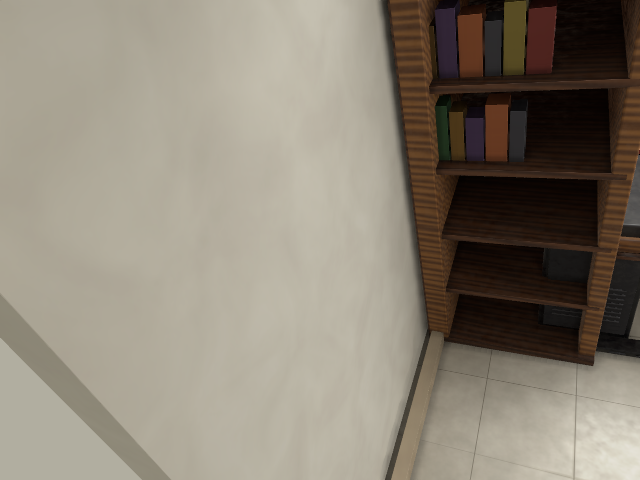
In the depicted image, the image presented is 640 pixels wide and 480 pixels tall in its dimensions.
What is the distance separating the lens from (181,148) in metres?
0.942

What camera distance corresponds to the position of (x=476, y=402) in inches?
107.54

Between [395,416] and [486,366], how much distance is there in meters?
0.655

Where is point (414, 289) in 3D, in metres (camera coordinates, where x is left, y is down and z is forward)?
(-0.521, 0.273, 2.757)

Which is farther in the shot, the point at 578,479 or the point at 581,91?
the point at 581,91

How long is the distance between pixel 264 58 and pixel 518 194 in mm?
1891

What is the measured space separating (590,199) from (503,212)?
0.419 m

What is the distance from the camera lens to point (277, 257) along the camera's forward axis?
131.6 cm

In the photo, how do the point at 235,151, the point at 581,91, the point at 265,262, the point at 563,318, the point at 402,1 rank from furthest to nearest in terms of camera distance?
the point at 563,318 → the point at 581,91 → the point at 402,1 → the point at 265,262 → the point at 235,151

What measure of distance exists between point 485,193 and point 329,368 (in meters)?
1.486

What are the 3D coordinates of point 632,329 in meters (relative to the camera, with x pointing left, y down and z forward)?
(-1.786, 0.512, 2.856)

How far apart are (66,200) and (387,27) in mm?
1590

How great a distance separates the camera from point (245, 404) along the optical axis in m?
1.233

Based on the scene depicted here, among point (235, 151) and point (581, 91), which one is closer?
point (235, 151)

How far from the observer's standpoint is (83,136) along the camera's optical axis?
2.443 ft

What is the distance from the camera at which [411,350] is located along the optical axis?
2818 millimetres

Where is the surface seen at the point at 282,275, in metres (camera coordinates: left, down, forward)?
(0.101, 0.096, 1.350)

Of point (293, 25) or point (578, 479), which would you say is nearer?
point (293, 25)

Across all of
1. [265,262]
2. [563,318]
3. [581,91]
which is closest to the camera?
[265,262]

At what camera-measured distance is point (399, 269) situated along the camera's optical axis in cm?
243.5

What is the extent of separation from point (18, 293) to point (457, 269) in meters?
2.512

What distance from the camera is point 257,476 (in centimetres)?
131.9

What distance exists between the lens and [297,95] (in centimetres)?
133.9
